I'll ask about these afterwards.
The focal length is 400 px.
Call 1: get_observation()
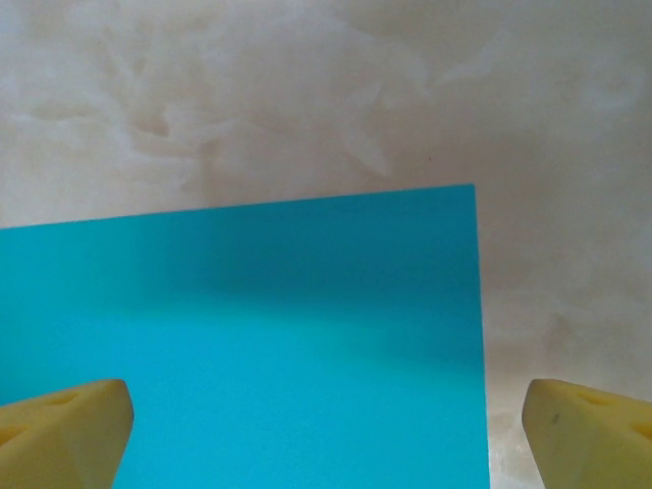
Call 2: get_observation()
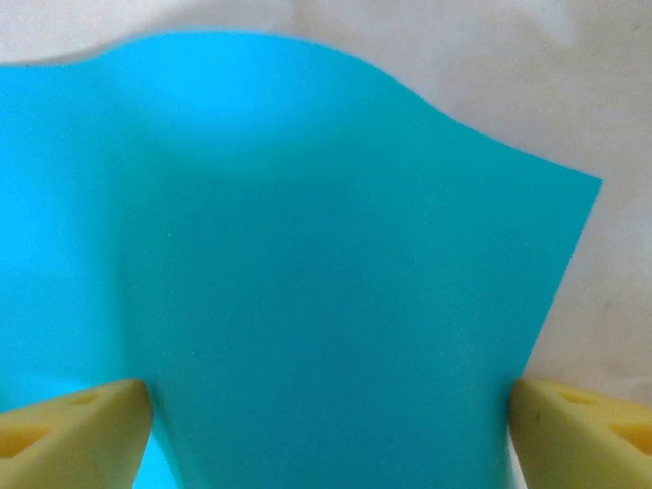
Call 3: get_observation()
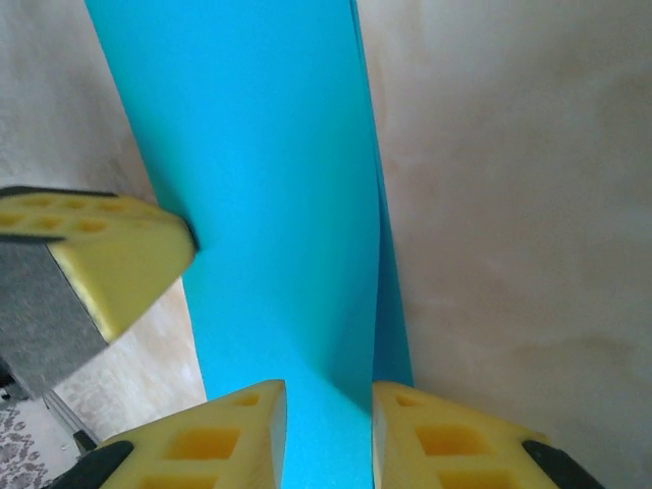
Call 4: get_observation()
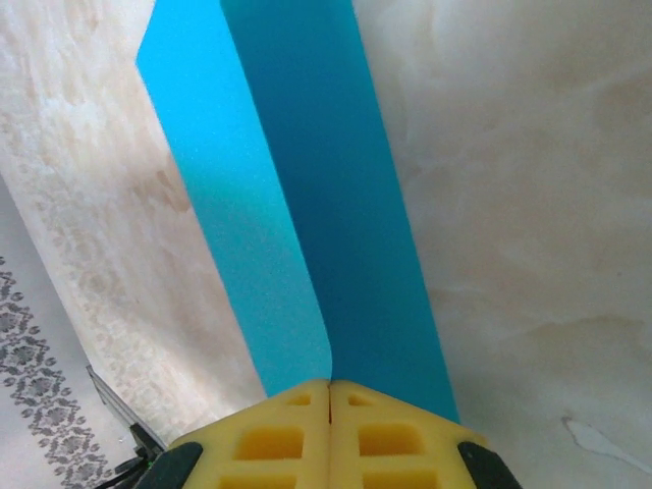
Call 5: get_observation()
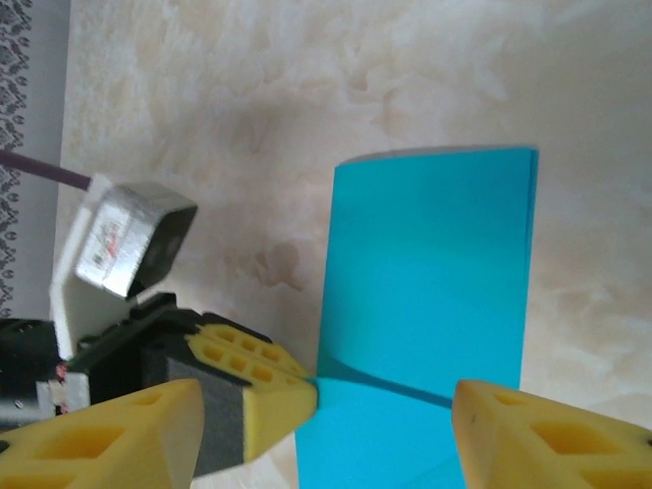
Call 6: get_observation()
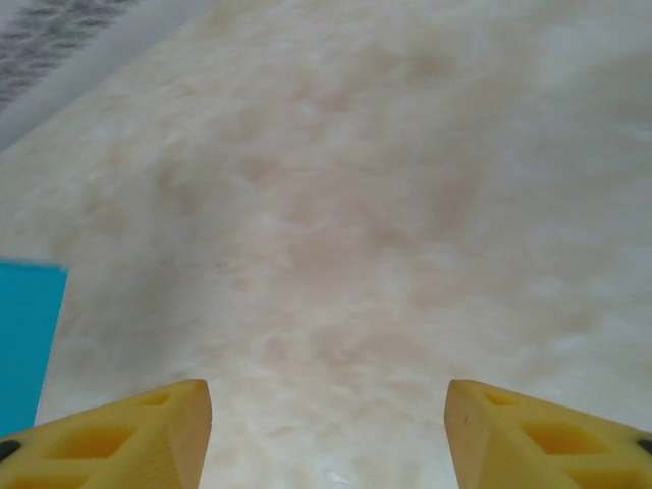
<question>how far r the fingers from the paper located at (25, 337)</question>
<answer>My estimate: 17.9 cm.</answer>
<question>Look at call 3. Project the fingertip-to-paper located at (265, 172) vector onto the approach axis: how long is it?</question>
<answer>Around 3.3 cm to go.</answer>
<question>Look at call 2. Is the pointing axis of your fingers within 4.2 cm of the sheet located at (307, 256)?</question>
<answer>yes</answer>
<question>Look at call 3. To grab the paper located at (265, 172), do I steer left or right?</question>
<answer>I'm going with left.</answer>
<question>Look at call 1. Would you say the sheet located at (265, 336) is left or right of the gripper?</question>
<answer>For the sheet located at (265, 336), it's left.</answer>
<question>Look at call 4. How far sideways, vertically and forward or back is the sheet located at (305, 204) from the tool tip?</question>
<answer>Move the gripper 0.5 cm to the left, 4.5 cm up and 0.9 cm forward.</answer>
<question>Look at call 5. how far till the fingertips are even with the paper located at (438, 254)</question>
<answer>Close to 8.0 cm.</answer>
